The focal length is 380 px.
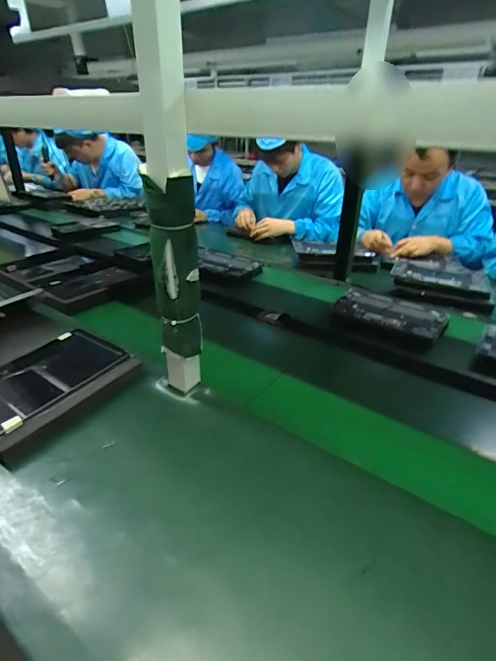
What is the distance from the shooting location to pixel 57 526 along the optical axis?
466 millimetres

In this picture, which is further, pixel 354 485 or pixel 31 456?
pixel 31 456

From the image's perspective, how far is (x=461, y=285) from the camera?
3.339 ft

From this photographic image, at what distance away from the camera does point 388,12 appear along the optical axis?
0.865 m

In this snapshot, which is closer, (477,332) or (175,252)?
(175,252)

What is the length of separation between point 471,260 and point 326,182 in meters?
0.624

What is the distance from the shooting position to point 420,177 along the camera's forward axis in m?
1.264

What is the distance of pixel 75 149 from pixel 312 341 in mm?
1942

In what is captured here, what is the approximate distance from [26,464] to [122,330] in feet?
1.437

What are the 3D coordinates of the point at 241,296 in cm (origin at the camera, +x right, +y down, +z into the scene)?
(-2.0, -10.0, 110.5)

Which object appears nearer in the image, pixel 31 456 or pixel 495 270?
pixel 31 456

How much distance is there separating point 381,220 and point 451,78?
0.514m

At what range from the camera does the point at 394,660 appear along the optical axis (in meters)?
0.355

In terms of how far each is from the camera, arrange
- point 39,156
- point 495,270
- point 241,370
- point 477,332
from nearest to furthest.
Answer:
1. point 241,370
2. point 477,332
3. point 495,270
4. point 39,156

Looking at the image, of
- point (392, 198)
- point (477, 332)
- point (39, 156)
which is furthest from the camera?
point (39, 156)

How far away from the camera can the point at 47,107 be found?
63.7cm

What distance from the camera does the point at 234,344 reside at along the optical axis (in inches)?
36.53

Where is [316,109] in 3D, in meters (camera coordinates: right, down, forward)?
(0.220, -0.710, 1.212)

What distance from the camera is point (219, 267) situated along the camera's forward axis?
1202 mm

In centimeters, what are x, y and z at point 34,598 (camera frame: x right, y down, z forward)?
(-22.4, 28.3, 39.8)

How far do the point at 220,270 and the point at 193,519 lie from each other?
0.831 m

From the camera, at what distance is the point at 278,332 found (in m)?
0.939

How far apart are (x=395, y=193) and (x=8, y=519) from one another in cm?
150.9
